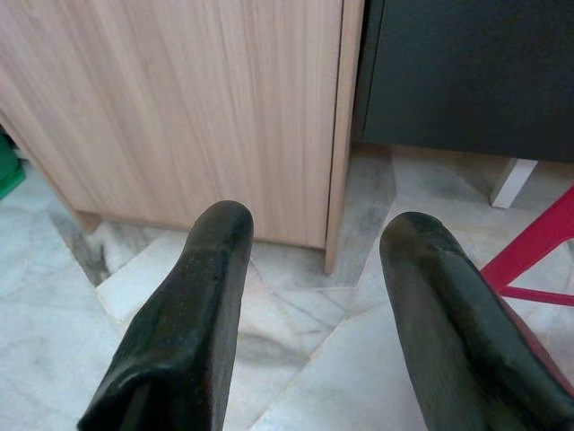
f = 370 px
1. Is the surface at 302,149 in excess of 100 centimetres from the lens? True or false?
False.
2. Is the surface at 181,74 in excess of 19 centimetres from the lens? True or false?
True.
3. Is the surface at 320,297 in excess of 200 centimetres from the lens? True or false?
False.
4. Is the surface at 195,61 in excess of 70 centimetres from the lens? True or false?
False.
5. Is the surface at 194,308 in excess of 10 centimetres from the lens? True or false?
False.
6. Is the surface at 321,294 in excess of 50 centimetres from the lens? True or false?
True.
